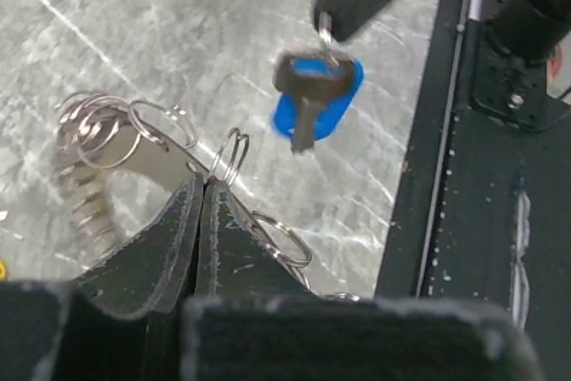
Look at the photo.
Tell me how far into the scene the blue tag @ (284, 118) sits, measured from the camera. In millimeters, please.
About 181 millimeters.
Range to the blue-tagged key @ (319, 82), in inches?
I'd say 7 inches.
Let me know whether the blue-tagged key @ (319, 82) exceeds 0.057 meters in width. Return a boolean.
false
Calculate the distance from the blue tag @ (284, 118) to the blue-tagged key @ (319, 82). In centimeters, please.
2 centimeters
